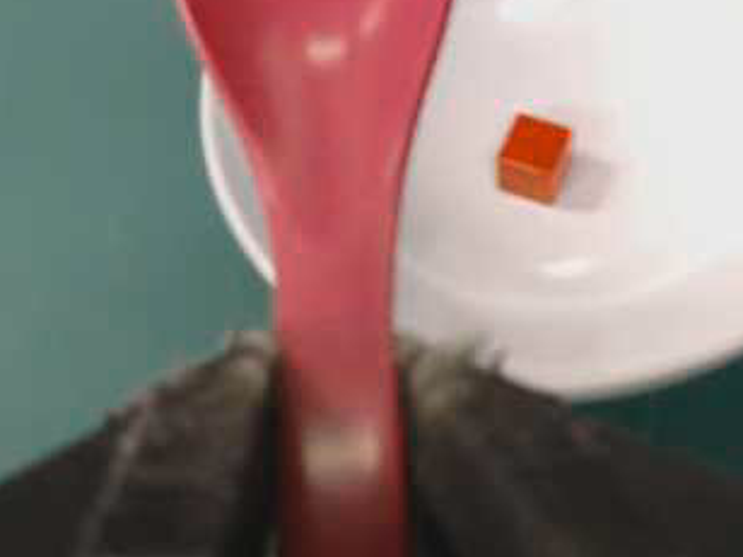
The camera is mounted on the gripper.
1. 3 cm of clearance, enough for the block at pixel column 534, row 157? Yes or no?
Yes
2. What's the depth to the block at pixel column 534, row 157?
344 mm
